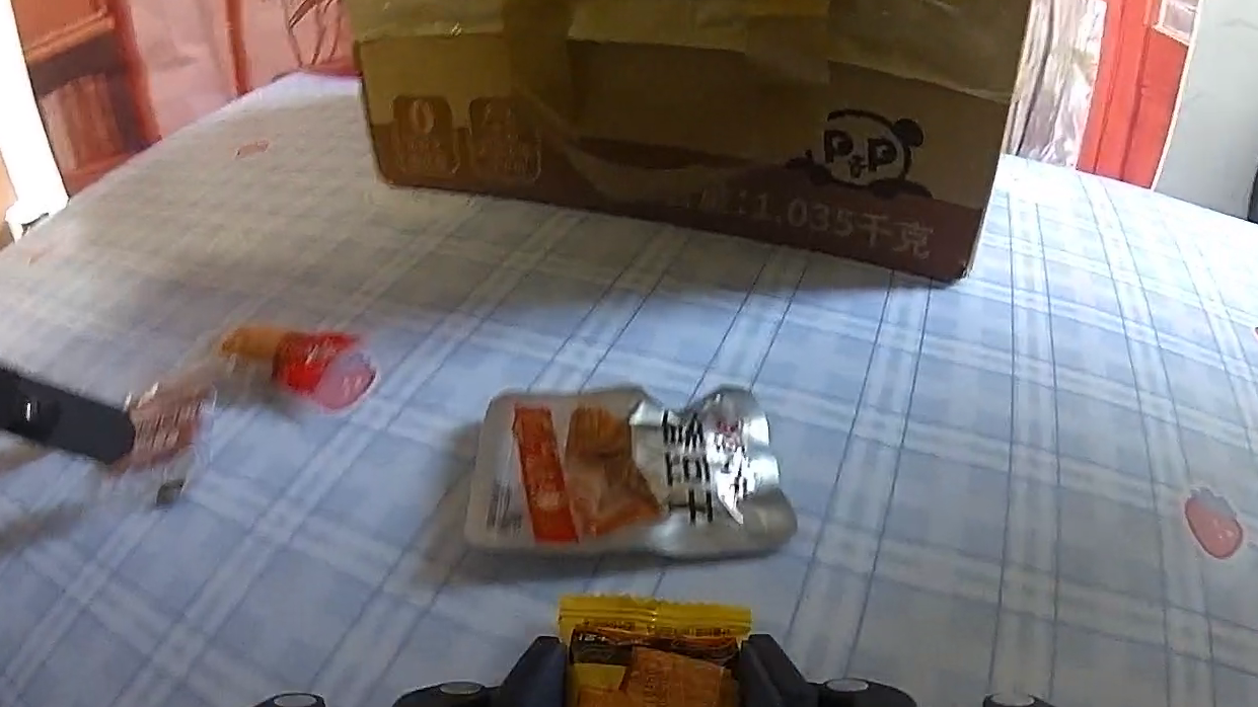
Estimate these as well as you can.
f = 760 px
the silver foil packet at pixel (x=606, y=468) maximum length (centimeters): 8.4
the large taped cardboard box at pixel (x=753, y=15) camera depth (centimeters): 23.5
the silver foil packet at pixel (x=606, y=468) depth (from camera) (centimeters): 20.4
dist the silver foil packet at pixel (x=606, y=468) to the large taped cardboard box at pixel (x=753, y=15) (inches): 6.8
